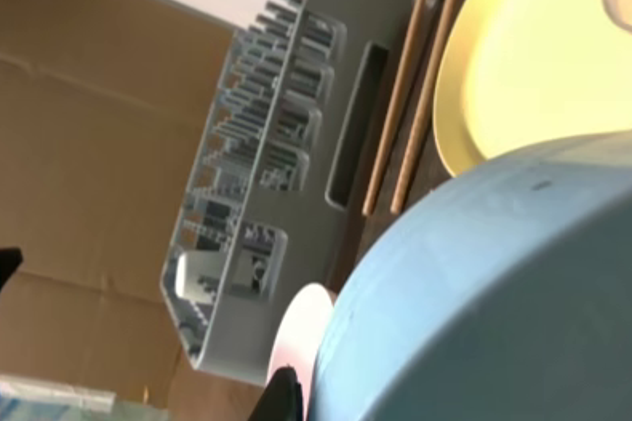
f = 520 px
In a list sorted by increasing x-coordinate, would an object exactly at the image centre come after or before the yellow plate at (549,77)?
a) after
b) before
b
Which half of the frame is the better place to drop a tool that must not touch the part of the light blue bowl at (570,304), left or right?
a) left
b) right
a
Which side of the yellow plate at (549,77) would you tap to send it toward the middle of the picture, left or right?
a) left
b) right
b
